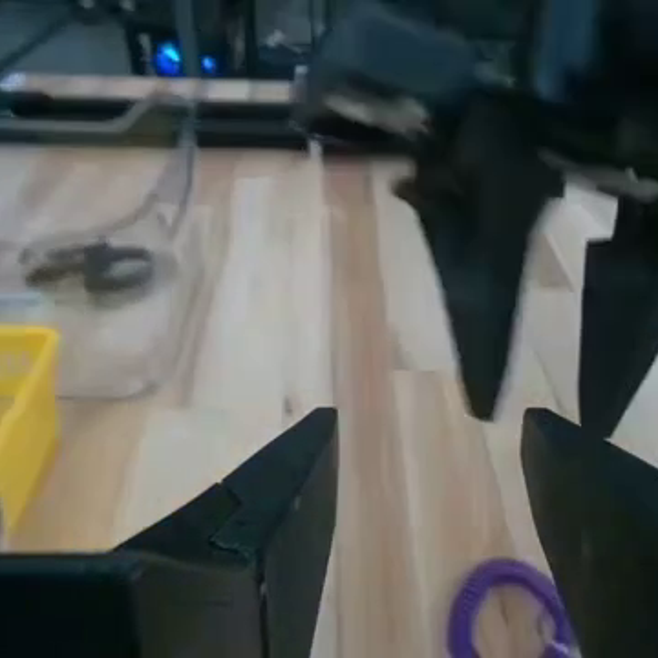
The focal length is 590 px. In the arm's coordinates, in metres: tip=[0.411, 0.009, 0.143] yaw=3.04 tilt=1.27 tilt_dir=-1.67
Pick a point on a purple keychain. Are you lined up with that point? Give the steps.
Purple keychain: pixel (499, 573)
Going straight down, the gripper lands: below the picture
Gap right in the picture ~ 0.039 m
Gap up in the picture ~ 0.063 m
Picture right, in the arm's axes = (cos(yaw), sin(yaw)) = (cos(3.04), sin(3.04)) = (-0.995, 0.101)
Picture up, in the arm's axes = (-sin(yaw), cos(yaw)) = (-0.101, -0.995)
Move = gap right * picture right + gap up * picture up = 0.039 * (-0.995, 0.101) + 0.063 * (-0.101, -0.995) = (-0.045, -0.059) m
New position = tip + move = (0.411, 0.009) + (-0.045, -0.059) = (0.366, -0.050) m
Distance to move = sqrt((-0.045)**2 + (-0.059)**2) = 0.074 m
Lined up (within 0.02 m)? 0.074 >= 0.02, so no
